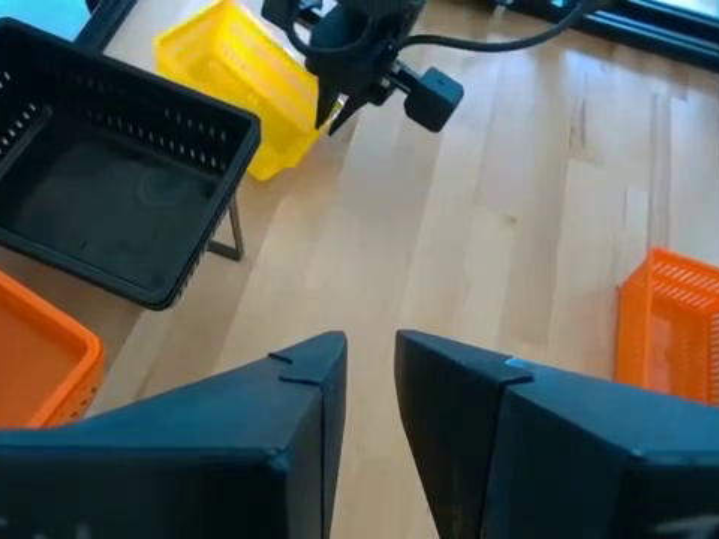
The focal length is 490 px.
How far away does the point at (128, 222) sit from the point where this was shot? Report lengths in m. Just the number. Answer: 0.267
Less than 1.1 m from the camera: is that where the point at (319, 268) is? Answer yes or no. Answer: Yes
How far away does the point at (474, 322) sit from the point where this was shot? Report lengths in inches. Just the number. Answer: 18.6
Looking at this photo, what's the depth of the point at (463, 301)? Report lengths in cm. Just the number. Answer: 48.1
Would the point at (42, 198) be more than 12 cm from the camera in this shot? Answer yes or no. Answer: Yes
